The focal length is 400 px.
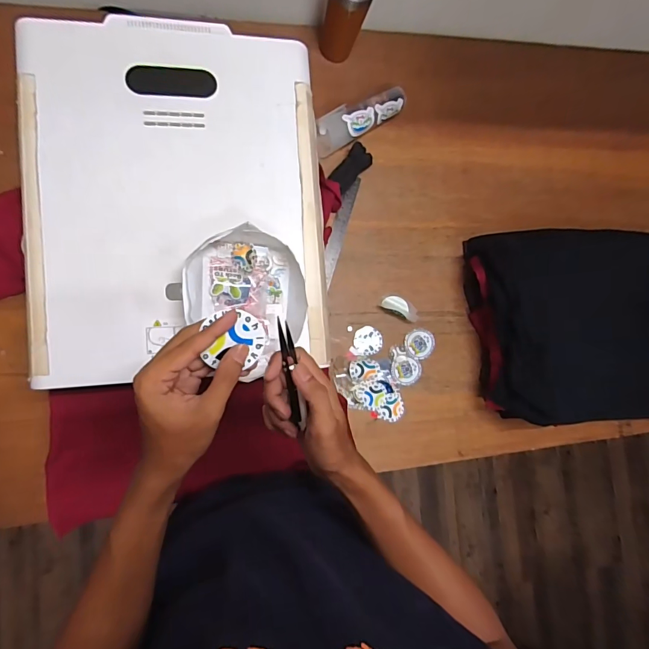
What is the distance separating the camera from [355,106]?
2.599 feet

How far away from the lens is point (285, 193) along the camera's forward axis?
23.80 inches

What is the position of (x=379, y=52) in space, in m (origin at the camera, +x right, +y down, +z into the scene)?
(0.108, -0.544, 0.845)

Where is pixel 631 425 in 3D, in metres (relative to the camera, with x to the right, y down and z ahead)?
(0.666, 0.221, 0.876)

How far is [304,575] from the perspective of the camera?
338 millimetres

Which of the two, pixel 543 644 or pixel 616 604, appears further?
pixel 616 604

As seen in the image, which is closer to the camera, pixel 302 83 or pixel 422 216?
pixel 302 83

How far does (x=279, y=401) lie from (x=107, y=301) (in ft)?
0.99

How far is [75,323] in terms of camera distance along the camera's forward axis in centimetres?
51.7

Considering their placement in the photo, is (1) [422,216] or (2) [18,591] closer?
(1) [422,216]

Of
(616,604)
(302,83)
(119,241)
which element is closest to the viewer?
(119,241)

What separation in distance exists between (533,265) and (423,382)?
0.959 feet

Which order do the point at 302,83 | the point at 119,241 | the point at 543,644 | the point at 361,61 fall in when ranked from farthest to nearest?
the point at 543,644, the point at 361,61, the point at 302,83, the point at 119,241

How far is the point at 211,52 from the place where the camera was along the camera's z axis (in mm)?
603

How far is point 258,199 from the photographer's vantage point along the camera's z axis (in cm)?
59.6

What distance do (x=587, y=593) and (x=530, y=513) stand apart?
0.41 m

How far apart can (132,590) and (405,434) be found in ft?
1.78

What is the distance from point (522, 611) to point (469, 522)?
380mm

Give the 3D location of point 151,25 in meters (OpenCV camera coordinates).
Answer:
(-0.253, -0.432, 0.603)

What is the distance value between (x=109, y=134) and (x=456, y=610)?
708 millimetres

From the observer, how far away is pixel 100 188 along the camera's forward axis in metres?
0.55

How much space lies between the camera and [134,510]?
32.7 centimetres

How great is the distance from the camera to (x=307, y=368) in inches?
14.60
